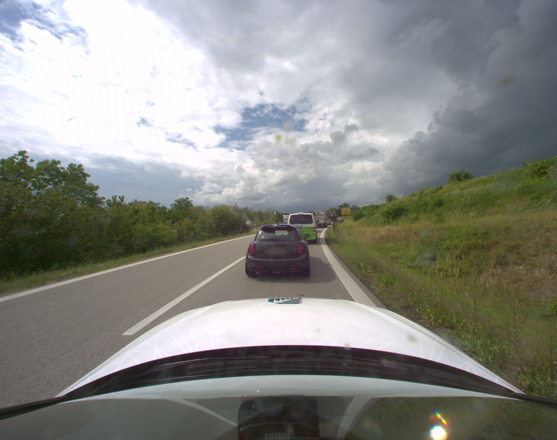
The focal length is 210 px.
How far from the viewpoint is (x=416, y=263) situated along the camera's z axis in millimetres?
7404

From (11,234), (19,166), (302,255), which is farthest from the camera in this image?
(19,166)

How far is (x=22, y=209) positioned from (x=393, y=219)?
1112 inches

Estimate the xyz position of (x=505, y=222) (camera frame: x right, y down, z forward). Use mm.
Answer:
(8121, 131, 7586)

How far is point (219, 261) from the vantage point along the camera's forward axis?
7898 millimetres

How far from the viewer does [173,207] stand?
73230 millimetres

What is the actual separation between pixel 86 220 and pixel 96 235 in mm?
1023

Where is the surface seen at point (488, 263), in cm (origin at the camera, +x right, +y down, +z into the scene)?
(611, 129, 616)

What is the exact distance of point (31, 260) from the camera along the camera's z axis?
913 centimetres

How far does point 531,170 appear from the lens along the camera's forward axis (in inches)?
664

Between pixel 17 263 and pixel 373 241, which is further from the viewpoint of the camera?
pixel 373 241

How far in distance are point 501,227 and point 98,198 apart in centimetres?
2774

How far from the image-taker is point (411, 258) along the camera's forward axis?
327 inches

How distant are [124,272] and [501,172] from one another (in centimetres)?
3318

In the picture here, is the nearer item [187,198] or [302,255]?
[302,255]

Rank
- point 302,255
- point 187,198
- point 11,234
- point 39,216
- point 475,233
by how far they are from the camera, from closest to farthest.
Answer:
point 302,255, point 475,233, point 11,234, point 39,216, point 187,198

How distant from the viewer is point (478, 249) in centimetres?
682

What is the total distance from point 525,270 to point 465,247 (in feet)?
6.09

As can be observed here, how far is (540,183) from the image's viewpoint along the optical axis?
41.7 feet

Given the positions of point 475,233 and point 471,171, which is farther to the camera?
point 471,171

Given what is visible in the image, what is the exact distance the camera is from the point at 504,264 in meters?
5.78

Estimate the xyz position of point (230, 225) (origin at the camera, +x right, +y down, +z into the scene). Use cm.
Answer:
(-772, 92, 3077)

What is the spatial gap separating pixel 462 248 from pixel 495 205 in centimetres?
992
